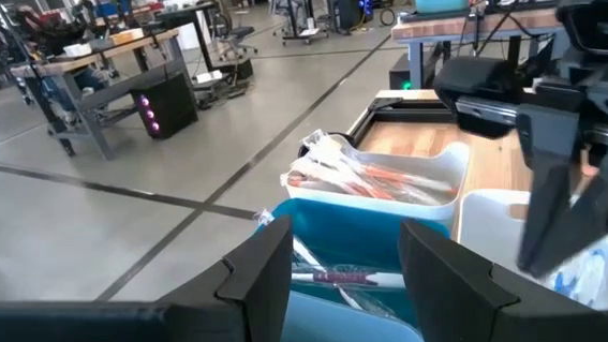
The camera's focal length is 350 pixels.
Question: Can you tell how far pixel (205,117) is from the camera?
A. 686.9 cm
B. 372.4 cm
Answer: B

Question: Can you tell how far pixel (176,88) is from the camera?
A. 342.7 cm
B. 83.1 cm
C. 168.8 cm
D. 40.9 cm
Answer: A

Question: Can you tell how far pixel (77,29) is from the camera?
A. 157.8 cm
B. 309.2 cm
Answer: B

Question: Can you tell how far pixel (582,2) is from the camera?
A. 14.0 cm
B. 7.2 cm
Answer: A

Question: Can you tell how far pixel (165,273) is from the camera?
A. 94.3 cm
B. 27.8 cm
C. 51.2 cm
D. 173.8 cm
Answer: D

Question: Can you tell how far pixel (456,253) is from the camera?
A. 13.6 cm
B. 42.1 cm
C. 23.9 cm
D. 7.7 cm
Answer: D

